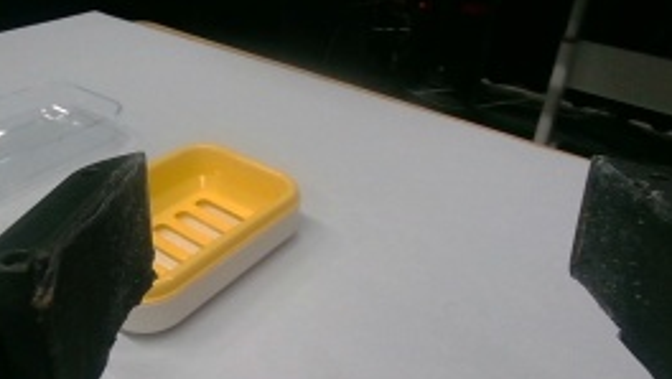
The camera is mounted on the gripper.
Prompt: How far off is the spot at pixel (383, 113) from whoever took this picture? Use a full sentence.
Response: Seen from the camera, the spot at pixel (383, 113) lies at a depth of 0.515 m.

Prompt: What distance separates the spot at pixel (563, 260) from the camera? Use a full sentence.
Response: Relative to the camera, the spot at pixel (563, 260) sits at a depth of 0.350 m.

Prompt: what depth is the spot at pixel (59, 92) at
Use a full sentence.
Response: The range from the camera to the spot at pixel (59, 92) is 0.472 m.

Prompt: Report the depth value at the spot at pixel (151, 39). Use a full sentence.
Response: The z-distance from the camera to the spot at pixel (151, 39) is 0.644 m.

